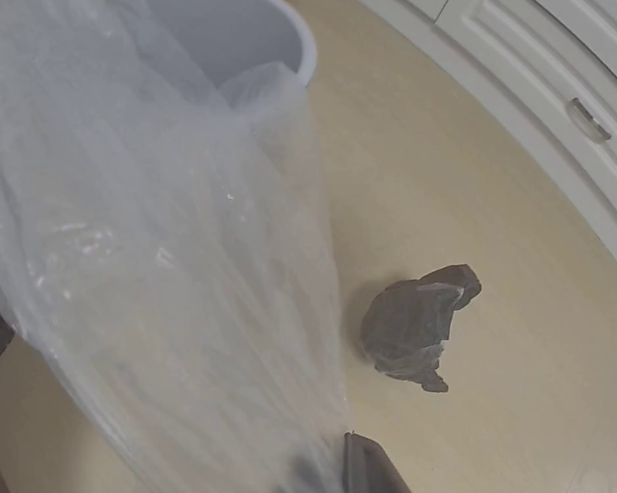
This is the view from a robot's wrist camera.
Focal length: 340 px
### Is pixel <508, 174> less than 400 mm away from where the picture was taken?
No.

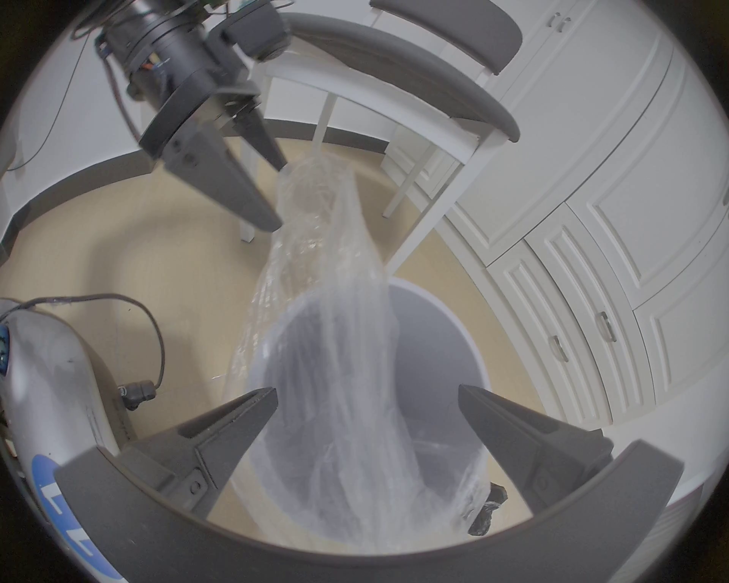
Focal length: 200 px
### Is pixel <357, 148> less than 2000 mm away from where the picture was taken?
Yes.

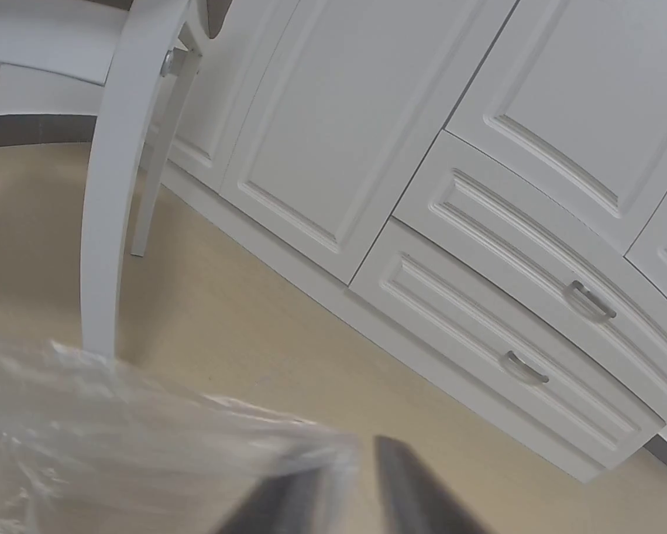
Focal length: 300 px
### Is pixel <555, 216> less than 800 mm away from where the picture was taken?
Yes.

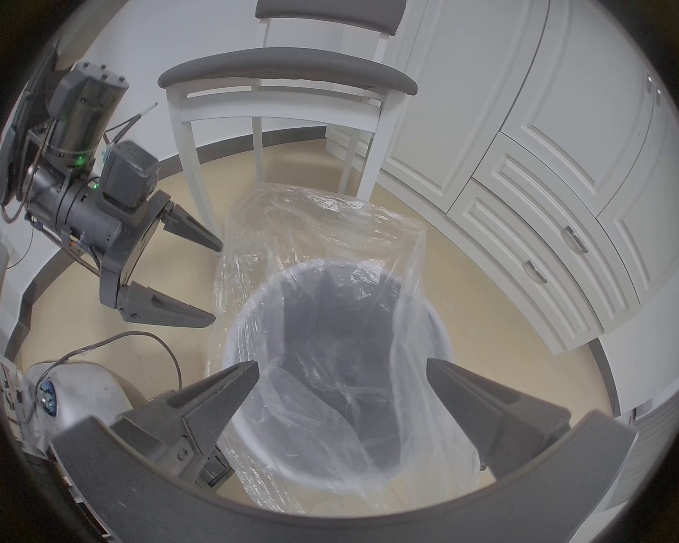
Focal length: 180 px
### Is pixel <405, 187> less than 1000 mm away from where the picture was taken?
Yes.

